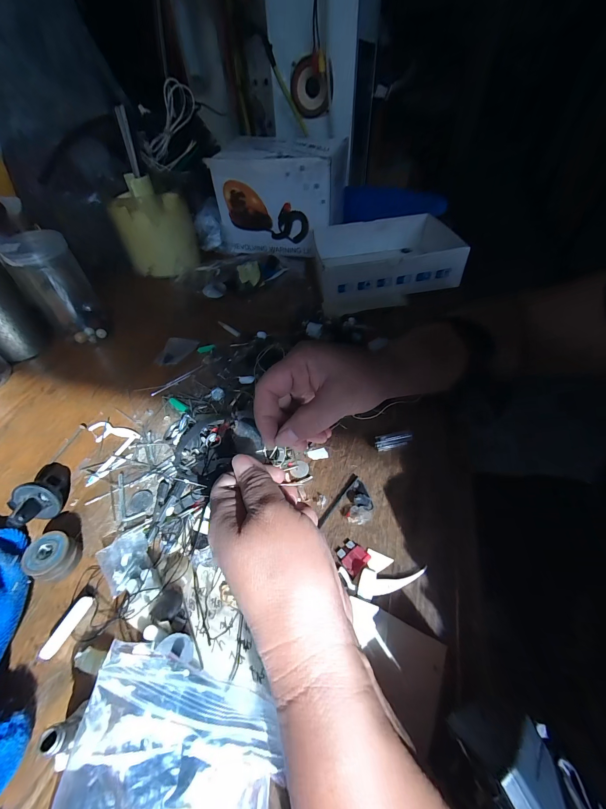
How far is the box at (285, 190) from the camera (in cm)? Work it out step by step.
Edges: (206, 162), (347, 162)
True size ≈ 25.2 cm
Size in pixels = 347 − 206 = 141 px
Focal length ≈ 300 px
Depth = focal length × true size / size in pixels = 300 × 25.2 / 141 = 53.6 cm
